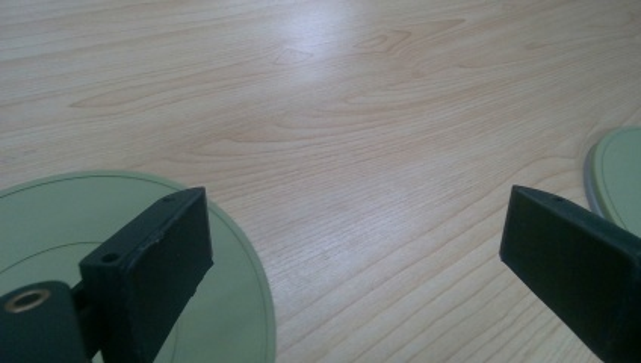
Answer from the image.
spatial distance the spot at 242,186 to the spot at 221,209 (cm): 1.9
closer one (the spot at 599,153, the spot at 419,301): spot at 419,301
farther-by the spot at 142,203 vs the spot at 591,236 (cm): 9.3
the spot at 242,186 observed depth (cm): 17.8
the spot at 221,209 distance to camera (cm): 16.4
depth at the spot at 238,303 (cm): 14.3
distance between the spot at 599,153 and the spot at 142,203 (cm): 29.9
